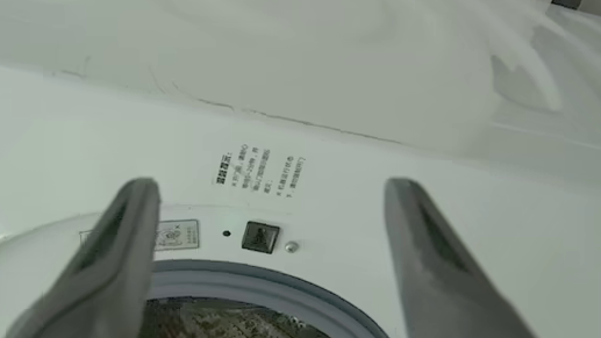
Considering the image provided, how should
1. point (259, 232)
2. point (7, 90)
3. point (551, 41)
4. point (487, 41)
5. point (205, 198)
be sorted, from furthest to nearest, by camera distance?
point (551, 41) > point (487, 41) > point (259, 232) > point (205, 198) > point (7, 90)

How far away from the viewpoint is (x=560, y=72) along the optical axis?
0.522 meters

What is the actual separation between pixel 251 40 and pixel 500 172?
0.179m

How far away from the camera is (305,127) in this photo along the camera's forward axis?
1.012 ft

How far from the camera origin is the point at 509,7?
0.713 metres

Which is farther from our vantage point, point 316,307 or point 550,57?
point 550,57

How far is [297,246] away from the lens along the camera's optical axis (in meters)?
0.379

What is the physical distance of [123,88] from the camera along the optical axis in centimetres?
29.0

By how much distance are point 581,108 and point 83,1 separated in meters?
0.373

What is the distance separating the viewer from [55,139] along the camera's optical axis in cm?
30.2

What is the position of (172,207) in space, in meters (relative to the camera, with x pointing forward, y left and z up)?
(0.356, 0.081, -0.024)

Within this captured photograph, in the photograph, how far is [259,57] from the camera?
0.364 m

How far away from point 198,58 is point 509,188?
0.646 ft

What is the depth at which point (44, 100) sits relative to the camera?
0.288 m

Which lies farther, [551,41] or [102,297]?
[551,41]

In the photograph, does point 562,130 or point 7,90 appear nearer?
point 7,90

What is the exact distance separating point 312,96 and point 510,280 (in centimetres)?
17.7

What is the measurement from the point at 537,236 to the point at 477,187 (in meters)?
0.058

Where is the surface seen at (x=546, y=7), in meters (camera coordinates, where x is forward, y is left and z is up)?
(0.777, -0.324, 0.215)

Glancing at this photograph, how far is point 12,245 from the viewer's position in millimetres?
360

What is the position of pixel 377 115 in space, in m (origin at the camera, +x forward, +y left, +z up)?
(0.341, -0.044, 0.032)

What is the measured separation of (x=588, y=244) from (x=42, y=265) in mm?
353

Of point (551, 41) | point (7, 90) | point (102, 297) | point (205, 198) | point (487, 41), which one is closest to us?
point (102, 297)
